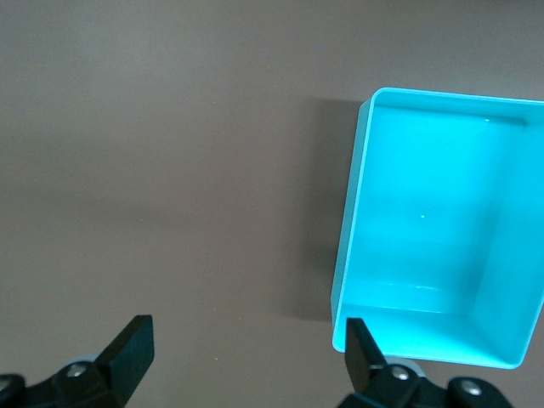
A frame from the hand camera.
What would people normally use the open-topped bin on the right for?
Holding or storing things
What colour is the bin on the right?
Bright light blue (cyan)
Quick check: fingertips to the bin at pixel [433, 229], along the approach axis, how far? Tell me briefly.
Roughly 0.305 meters.
If the gripper were to line up with the bin at pixel [433, 229], would it shift left or right? Tell me briefly.
right
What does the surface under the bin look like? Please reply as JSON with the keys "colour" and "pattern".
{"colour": "grey", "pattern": "plain"}
